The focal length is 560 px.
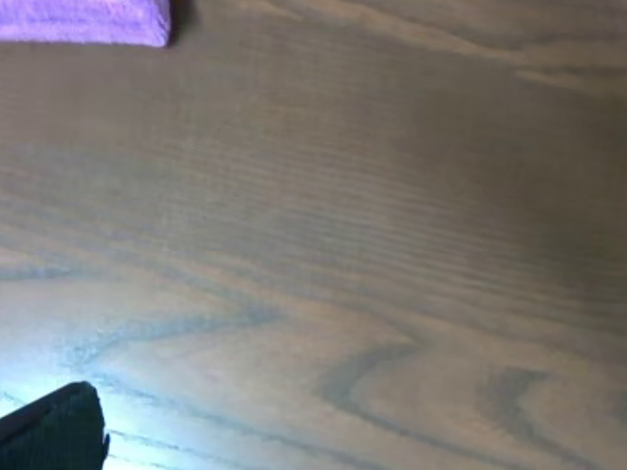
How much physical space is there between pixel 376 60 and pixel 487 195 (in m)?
0.108

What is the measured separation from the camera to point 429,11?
346mm

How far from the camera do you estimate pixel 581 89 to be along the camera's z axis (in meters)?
0.340

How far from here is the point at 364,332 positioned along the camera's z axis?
31.5cm

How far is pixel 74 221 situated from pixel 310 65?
163 mm

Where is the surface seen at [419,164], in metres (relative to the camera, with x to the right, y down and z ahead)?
(0.064, -0.042, 0.331)

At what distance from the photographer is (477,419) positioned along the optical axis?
1.012ft

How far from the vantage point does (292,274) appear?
0.320m

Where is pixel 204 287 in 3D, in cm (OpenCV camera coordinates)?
(-6.0, 3.0, 31.8)

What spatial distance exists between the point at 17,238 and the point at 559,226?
31.3 cm

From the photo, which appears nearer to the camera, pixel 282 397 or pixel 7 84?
pixel 282 397

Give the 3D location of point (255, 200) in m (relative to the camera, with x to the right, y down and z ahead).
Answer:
(-0.033, -0.020, 0.326)

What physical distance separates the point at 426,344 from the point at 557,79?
18.9cm

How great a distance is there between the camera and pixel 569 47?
1.130 ft

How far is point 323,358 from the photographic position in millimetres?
313

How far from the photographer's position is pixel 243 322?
31.5 cm

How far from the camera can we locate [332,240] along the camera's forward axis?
1.060 feet

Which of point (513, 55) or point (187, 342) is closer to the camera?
point (187, 342)

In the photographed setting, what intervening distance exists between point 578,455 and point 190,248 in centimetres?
25.1

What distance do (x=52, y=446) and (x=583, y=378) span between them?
1.002 feet

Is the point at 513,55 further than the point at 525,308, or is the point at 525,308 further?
the point at 513,55
